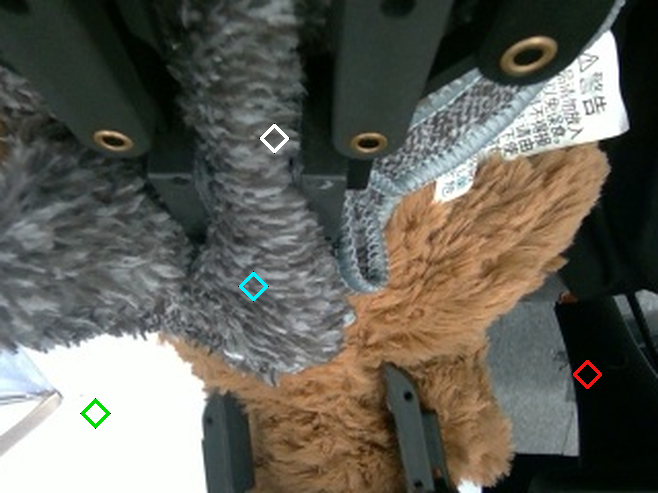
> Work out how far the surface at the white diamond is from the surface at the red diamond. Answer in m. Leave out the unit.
0.478
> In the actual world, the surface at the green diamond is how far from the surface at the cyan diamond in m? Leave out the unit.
0.302
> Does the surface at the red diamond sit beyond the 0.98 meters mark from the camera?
No
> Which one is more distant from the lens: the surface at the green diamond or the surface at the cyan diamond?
surface at the green diamond
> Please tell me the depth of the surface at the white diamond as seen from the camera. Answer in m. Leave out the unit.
0.074
